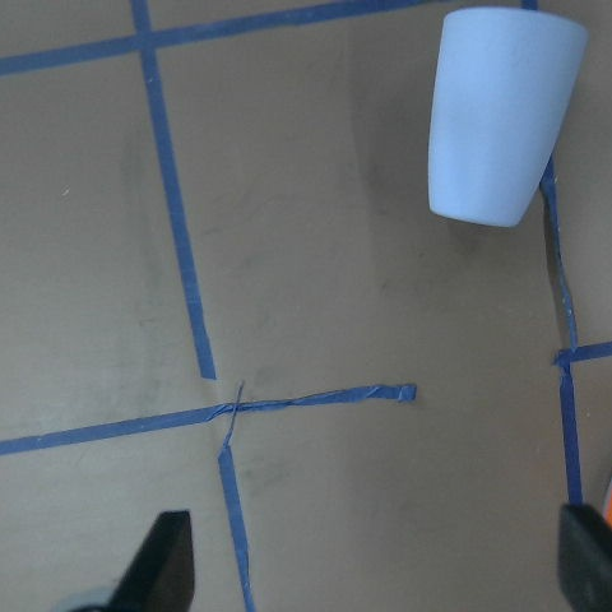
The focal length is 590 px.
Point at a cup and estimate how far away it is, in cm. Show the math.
Location: (508, 60)
Edges: (432, 104), (559, 126)
Apparent size = sqrt((559 - 432)^2 + (126 - 104)^2) = 129 px
Physical size: about 7.0 cm
Distance from the camera = focal length * physical size / apparent size = 590 * 7.0 / 129 = 32.0 cm
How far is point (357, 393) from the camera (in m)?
0.400
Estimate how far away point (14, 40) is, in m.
0.363
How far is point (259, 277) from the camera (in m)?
0.387
